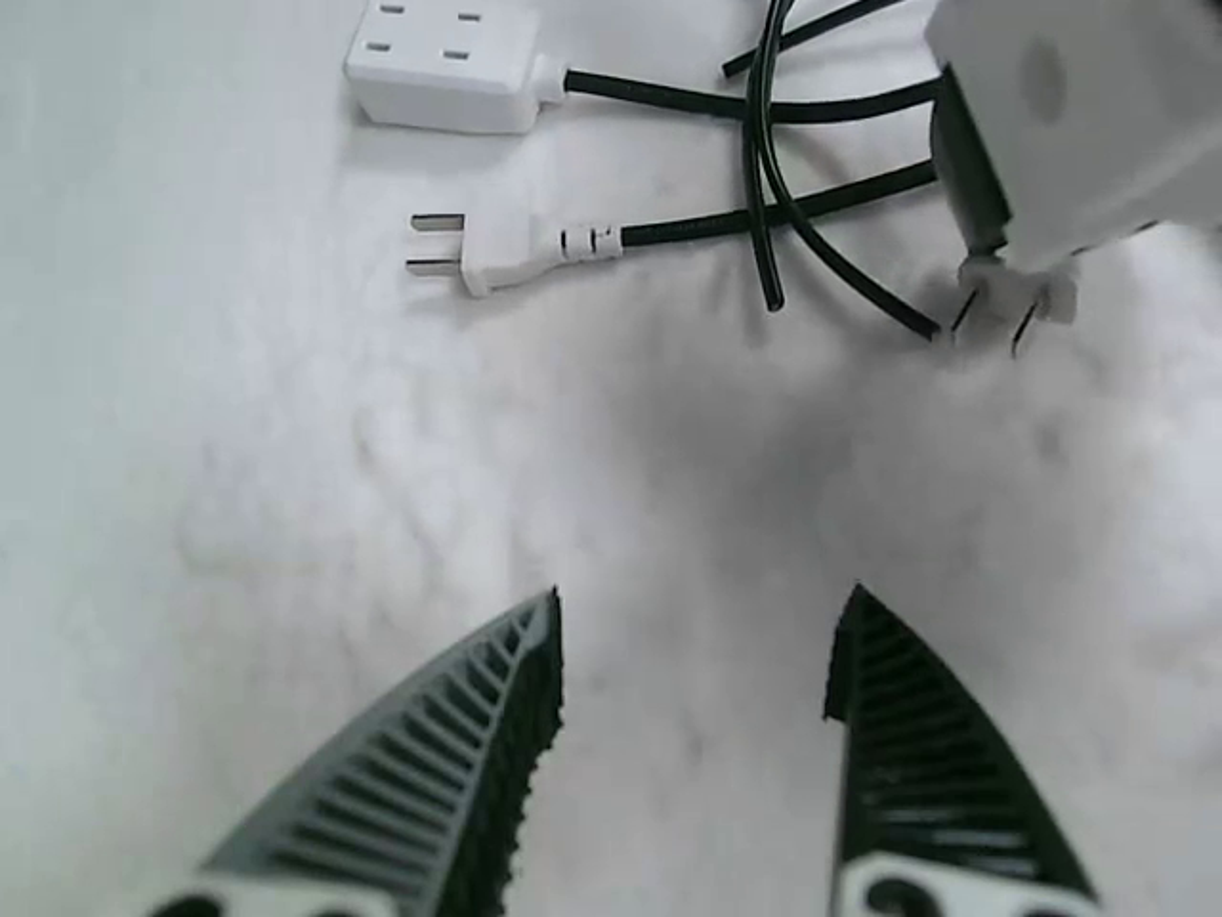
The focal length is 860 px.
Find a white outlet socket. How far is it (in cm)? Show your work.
Location: (442, 44)
Endpoints: (344, 67), (535, 67)
Size in the image = 535 − 344 = 191 px
Actual size ≈ 4.9 cm
Depth = focal length × actual size ÷ size in the image = 860 × 4.9 ÷ 191 = 22.1 cm
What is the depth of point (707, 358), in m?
0.197
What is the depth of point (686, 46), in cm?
22.6
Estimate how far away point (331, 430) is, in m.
0.213
